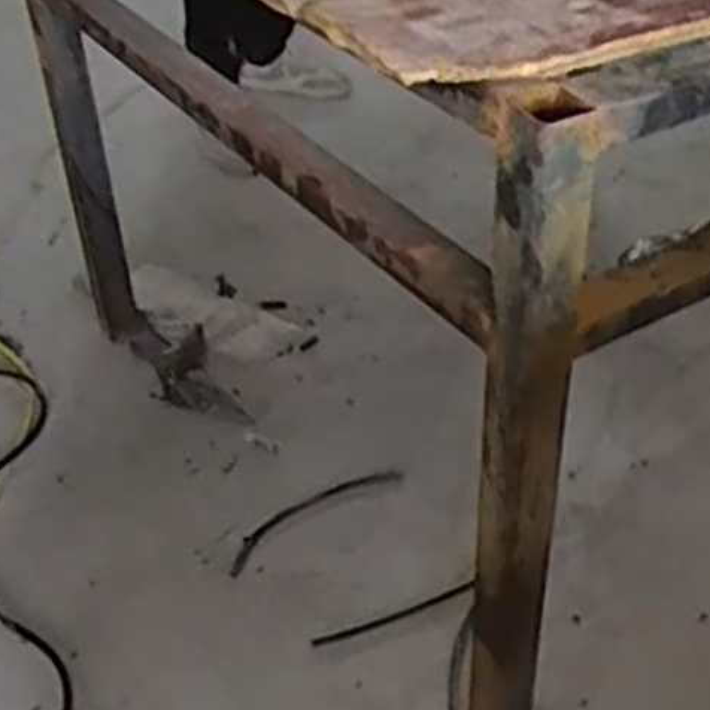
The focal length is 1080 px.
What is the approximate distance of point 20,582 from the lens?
1309 millimetres

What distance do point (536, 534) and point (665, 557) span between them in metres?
0.514

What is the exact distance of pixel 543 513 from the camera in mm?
860

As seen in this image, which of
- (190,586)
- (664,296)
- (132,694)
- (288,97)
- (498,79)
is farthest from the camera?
(288,97)

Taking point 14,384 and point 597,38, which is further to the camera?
point 14,384

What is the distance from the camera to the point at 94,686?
120.6 centimetres

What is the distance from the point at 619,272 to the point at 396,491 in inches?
25.33

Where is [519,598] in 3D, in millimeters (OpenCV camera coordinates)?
(144, 214, 928)

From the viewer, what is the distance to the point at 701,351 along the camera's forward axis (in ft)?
5.399

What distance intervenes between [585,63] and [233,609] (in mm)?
804

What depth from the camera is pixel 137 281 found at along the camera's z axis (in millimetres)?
1734

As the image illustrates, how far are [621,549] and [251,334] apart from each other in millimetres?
643

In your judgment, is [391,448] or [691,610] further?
[391,448]

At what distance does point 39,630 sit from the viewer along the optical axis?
4.126 ft

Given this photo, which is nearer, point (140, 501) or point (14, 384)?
point (140, 501)

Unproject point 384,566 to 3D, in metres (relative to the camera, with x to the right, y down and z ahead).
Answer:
(0.037, 0.258, 1.316)

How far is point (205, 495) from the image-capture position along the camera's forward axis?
4.634 ft

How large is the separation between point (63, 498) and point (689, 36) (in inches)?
38.99

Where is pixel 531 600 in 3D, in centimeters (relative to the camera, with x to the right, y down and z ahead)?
(15.6, 21.7, 93.4)

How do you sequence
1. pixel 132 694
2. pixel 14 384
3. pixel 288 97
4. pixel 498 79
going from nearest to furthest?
pixel 498 79
pixel 132 694
pixel 14 384
pixel 288 97

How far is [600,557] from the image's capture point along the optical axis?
1.326m

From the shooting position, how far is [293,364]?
1.613 m

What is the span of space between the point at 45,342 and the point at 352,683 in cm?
72.9
